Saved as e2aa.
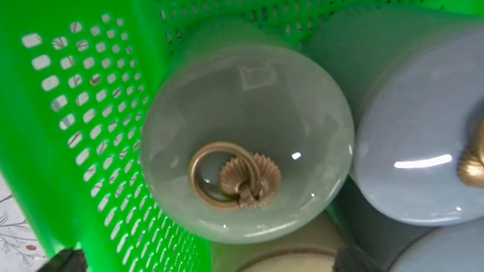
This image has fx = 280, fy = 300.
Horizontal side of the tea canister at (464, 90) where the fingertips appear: left
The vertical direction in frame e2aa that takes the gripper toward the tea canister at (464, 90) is up.
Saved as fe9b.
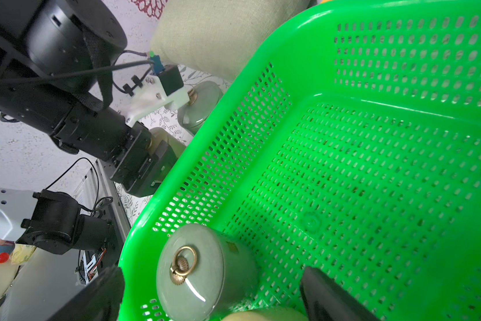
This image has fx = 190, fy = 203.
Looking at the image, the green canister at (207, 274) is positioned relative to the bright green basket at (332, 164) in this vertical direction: down.
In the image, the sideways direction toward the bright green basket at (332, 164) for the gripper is right.
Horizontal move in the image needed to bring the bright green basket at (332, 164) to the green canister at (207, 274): left.
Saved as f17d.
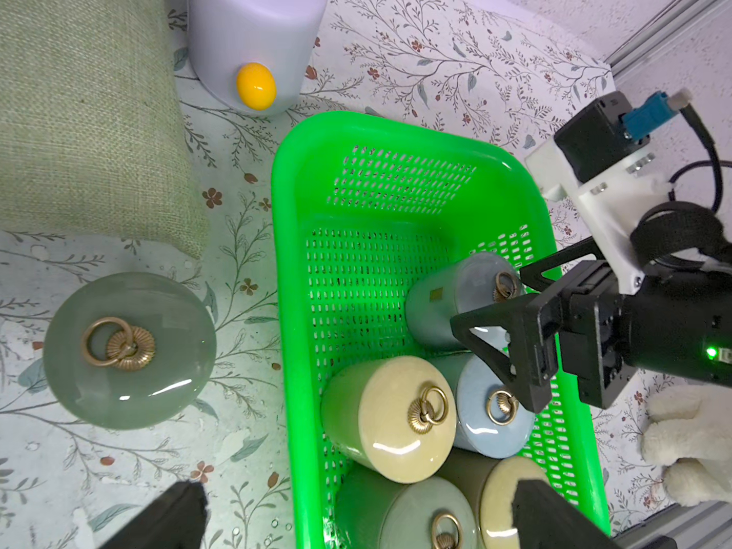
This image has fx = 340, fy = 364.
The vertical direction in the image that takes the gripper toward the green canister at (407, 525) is down.
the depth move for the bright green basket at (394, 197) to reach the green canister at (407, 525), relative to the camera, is closer
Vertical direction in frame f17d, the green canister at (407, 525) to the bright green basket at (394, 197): up.
